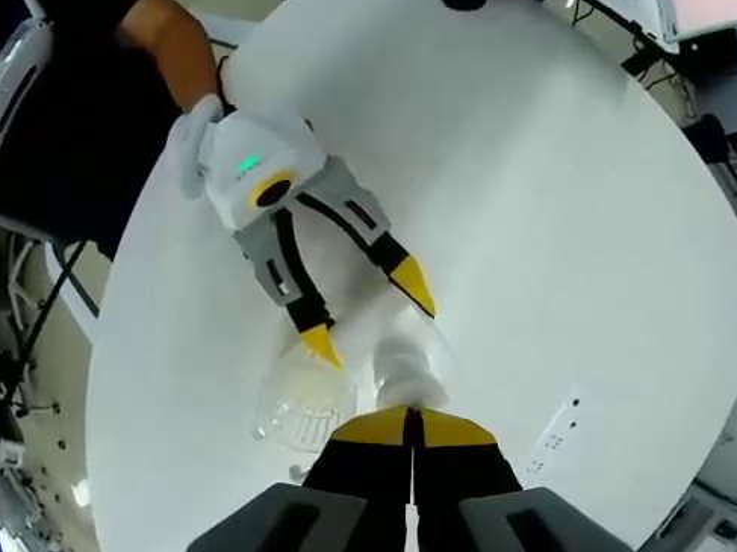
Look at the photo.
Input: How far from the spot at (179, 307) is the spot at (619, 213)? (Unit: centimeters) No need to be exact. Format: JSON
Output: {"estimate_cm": 54}
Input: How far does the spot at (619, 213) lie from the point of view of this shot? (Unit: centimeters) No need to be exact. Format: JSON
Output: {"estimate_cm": 30}
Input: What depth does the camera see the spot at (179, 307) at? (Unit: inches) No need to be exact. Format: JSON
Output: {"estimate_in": 12}
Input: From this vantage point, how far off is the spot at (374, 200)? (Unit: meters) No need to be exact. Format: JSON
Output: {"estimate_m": 0.21}
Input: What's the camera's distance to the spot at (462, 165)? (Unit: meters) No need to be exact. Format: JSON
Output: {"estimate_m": 0.30}
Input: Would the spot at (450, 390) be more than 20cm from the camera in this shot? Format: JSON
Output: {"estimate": true}
